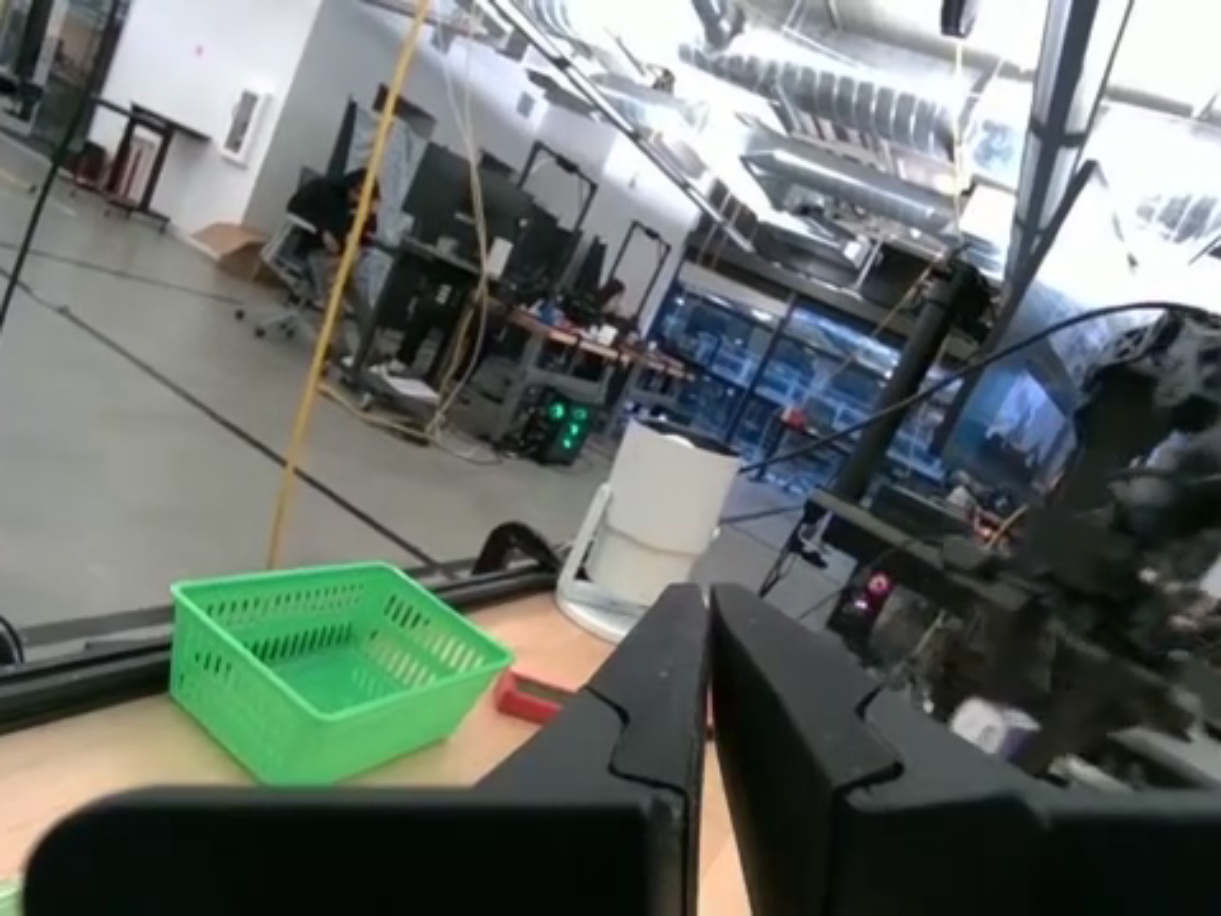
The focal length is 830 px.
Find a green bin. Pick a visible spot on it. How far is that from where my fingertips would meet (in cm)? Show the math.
Where the fingertips would meet: pixel (700, 609), depth ≈ 11.0 cm
Green bin: pixel (331, 670), depth ≈ 47.0 cm
Forward = object depth − fingertip depth = 47.0 − 11.0 = 36.0 cm
Right of the fingertips ≈ -17.7 cm
Down from the fingertips ≈ 9.8 cm
Total distance = √(forward² + right² + down²) = √(36.0² + (-17.7)² + 9.8²) = 41.3 cm
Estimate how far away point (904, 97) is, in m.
3.72
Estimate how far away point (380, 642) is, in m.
0.50
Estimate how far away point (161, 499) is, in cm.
239.4
